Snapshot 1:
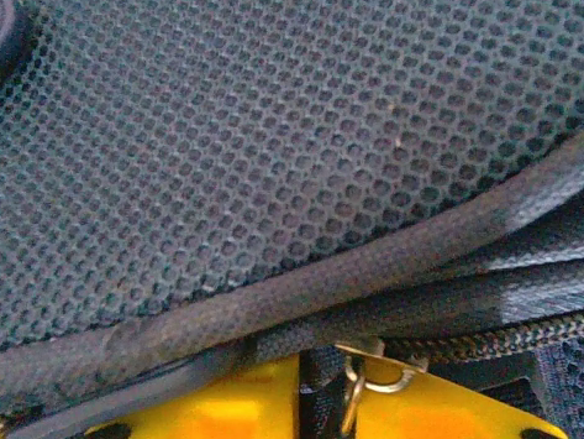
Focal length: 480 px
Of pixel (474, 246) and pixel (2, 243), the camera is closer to pixel (474, 246).
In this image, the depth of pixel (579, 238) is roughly 6.4 centimetres.
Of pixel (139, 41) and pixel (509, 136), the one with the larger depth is pixel (139, 41).
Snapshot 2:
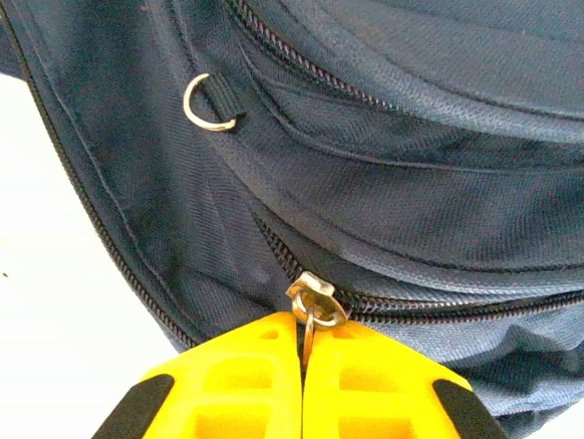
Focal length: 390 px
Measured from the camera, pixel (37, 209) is 16.3 centimetres away.
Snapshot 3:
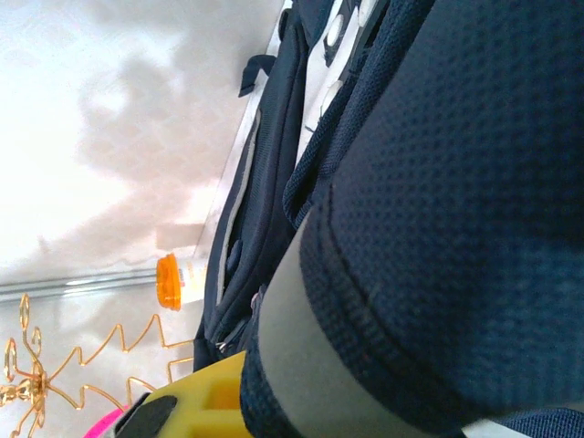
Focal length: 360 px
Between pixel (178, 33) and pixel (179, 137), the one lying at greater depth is pixel (179, 137).
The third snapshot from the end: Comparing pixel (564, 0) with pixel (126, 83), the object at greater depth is pixel (126, 83).
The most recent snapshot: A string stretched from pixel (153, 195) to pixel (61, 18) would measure 31.9 centimetres.
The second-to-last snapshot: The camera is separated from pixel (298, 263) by 9.1 centimetres.
